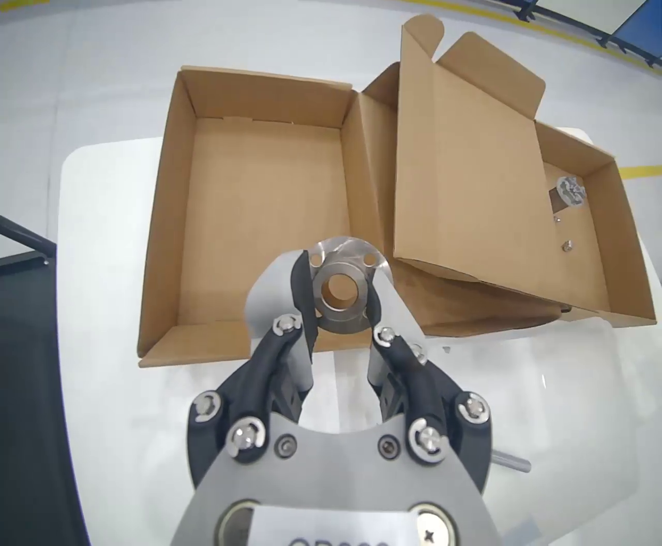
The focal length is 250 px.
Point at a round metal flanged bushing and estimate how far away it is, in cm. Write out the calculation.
Pixel: (341, 255)
Opposite edges: (347, 237), (358, 332)
Size in the image = √((358 − 347)² + (332 − 237)²) = 96 px
Physical size ≈ 5.3 cm
Distance from the camera = focal length × physical size / size in the image = 250 × 5.3 / 96 = 13.8 cm
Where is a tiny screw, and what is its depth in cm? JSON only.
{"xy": [389, 446], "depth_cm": 6.3}
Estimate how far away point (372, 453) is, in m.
0.060
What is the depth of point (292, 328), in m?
0.094
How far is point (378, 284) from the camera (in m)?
0.118
